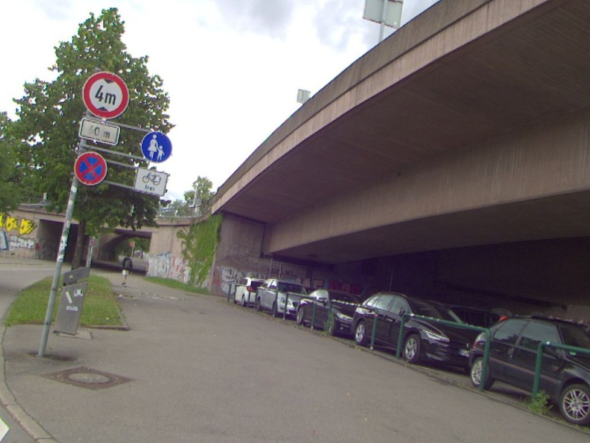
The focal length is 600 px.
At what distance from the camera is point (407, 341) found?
1340 centimetres

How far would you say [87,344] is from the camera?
8.96 meters

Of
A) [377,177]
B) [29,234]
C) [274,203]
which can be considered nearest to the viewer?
[377,177]

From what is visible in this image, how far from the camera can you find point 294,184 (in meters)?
29.0

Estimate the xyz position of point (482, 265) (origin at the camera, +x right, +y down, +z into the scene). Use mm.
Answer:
(11522, 2680, 37785)

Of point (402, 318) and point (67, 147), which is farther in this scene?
point (67, 147)

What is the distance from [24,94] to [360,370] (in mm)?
13742

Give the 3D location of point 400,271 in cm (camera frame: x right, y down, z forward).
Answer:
(758, 354, 4395)

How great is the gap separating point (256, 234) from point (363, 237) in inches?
596

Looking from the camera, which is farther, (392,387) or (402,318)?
(402,318)

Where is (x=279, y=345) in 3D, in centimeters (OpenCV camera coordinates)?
(-34, 251, 1244)

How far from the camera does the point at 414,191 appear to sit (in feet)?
72.1

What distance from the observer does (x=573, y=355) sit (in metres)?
9.11

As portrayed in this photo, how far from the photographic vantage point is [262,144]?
2858cm

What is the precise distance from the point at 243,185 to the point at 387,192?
10.2 m

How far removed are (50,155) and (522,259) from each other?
25636mm

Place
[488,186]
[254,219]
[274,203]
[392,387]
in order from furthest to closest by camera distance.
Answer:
1. [254,219]
2. [274,203]
3. [488,186]
4. [392,387]

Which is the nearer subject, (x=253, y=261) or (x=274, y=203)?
(x=274, y=203)

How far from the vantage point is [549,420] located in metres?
8.25

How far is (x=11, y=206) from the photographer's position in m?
54.9

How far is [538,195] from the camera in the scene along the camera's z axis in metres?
16.2

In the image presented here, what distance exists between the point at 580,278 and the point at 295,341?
855 inches

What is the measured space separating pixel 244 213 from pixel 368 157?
18598 millimetres
